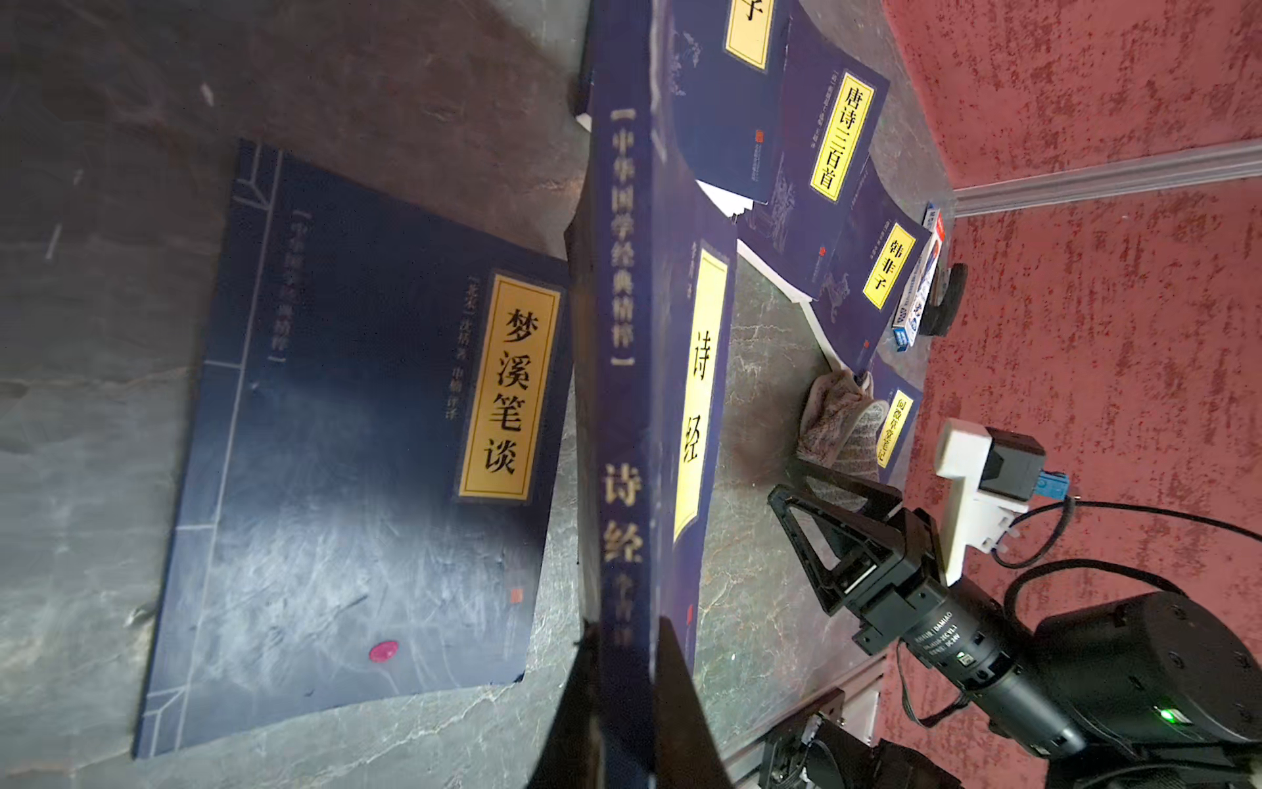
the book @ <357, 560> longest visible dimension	0.189 metres
